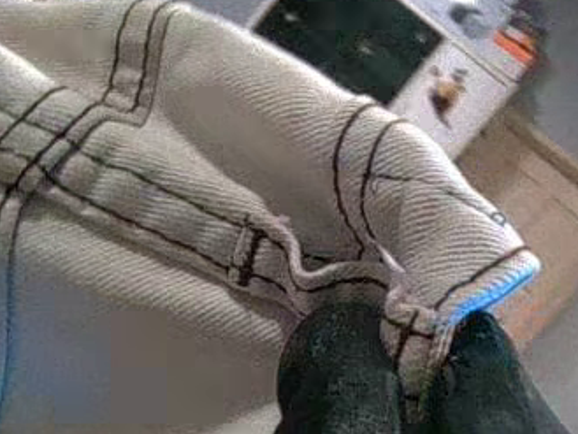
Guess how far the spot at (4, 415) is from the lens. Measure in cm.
~11.3 cm
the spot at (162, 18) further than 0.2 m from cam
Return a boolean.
false
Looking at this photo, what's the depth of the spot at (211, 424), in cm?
~10.0 cm
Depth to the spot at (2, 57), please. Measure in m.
~0.119 m
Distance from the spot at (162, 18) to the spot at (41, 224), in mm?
~37 mm
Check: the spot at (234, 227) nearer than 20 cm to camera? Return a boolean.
true
